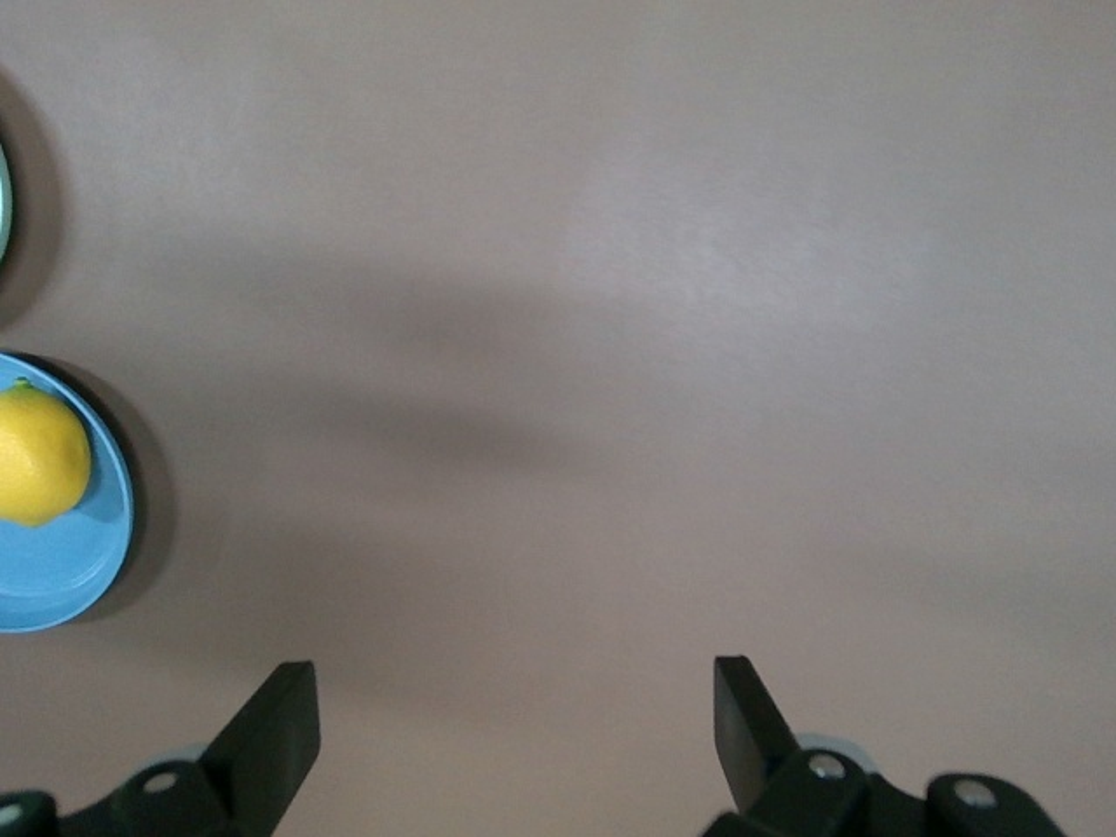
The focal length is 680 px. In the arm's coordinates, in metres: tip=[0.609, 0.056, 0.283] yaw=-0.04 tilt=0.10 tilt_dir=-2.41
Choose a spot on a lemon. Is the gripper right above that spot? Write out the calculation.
Lemon: pixel (44, 443)
Where the gripper would land: (573, 431)
Offset right in the image ≈ -0.326 m
Offset up in the image ≈ 0.002 m
Image right, in the arm's axes = (cos(yaw), sin(yaw)) = (cos(-0.04), sin(-0.04)) = (0.999, -0.040)
Image up, in the arm's axes = (-sin(yaw), cos(yaw)) = (0.040, 0.999)
Move = offset right × image right + offset up × image up = -0.326 × (0.999, -0.040) + 0.002 × (0.040, 0.999) = (-0.326, 0.015) m
New position = tip + move = (0.609, 0.056) + (-0.326, 0.015) = (0.283, 0.071) m
Length of the move = √((-0.326)² + 0.015²) = 0.326 m
Lined up (within 0.02 m)? 0.326 ≥ 0.02, so no
